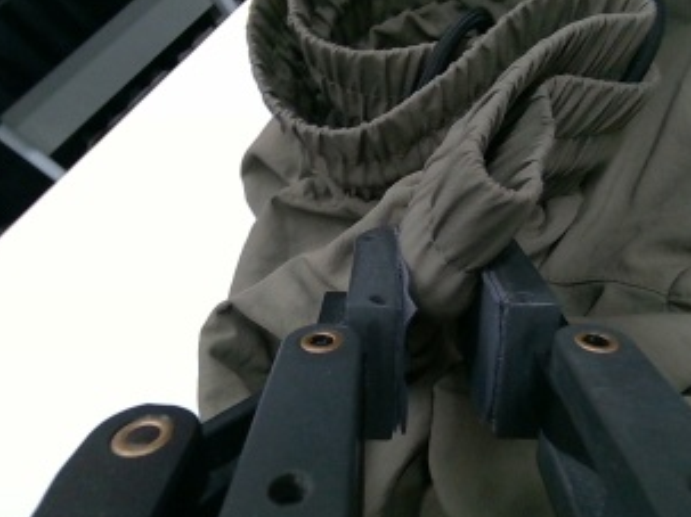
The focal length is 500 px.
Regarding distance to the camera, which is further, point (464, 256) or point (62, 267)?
point (62, 267)

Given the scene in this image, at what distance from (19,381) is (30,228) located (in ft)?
0.518

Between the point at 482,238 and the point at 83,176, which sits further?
the point at 83,176

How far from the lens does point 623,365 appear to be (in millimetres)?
64

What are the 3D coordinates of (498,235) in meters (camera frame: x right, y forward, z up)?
(0.028, 0.088, 0.004)

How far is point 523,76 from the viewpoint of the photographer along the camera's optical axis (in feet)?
0.342

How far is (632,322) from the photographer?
133 millimetres

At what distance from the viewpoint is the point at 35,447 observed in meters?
0.246

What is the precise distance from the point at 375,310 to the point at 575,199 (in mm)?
115

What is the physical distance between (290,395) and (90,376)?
0.232 m

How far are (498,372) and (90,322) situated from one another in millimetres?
265

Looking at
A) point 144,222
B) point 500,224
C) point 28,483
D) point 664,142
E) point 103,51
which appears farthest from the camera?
point 103,51

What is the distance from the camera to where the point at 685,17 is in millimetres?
183

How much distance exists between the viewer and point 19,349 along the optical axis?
303 mm

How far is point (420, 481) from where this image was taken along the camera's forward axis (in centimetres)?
12.4

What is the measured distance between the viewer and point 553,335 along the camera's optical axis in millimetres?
75

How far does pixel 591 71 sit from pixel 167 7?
1784 mm

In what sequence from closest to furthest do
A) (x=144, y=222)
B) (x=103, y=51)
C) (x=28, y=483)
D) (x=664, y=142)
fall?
1. (x=664, y=142)
2. (x=28, y=483)
3. (x=144, y=222)
4. (x=103, y=51)

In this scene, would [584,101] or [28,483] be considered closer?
[584,101]

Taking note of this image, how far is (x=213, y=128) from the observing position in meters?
0.361

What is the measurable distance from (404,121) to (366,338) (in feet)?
0.247

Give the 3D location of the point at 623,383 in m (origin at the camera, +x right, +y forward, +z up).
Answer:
(0.036, 0.061, -0.016)

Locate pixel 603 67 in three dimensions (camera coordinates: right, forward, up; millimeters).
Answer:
(68, 123, 50)
